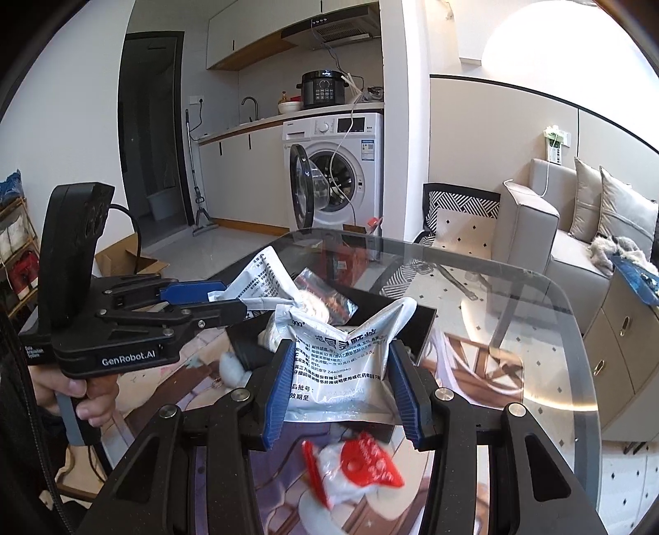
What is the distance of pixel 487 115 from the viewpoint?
43.72 inches

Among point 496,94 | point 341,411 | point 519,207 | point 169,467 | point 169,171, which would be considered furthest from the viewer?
point 169,171

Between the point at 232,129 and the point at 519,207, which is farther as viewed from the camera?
the point at 232,129

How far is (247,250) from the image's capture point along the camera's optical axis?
5.577 feet

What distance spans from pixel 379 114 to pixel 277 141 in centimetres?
74.9

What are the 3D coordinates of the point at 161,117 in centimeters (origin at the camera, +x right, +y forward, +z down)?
(-173.6, 155.2, -162.2)

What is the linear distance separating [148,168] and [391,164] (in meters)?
2.40

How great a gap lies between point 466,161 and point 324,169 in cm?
91.4

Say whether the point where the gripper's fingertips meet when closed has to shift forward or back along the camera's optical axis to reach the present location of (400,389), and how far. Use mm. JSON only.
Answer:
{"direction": "back", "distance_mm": 40}

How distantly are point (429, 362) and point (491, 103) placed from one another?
1668 millimetres

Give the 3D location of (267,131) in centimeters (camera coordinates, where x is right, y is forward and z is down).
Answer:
(-49.8, 143.4, -104.5)

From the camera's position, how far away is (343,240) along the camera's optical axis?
24.26 inches

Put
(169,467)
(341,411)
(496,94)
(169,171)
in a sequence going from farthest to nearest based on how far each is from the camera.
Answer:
(169,171)
(496,94)
(341,411)
(169,467)

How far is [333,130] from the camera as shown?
3.728 feet

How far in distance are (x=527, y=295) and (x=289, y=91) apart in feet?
7.41

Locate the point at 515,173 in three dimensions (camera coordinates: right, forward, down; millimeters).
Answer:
(1092, 1199, -706)

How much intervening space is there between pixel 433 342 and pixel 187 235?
2453mm

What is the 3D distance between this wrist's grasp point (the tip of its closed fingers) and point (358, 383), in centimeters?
2.1

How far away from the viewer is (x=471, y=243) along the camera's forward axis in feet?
5.22

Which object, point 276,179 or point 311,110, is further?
point 276,179

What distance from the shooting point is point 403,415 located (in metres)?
0.08

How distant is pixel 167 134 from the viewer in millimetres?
1687

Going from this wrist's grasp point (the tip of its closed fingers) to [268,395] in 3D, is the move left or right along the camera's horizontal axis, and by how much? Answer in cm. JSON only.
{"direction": "left", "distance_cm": 2.6}

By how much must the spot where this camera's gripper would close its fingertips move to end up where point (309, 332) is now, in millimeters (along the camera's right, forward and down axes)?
(-17, 0, -12)

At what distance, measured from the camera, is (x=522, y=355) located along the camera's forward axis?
279mm

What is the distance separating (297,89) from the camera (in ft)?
5.33

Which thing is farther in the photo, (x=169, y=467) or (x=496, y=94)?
(x=496, y=94)
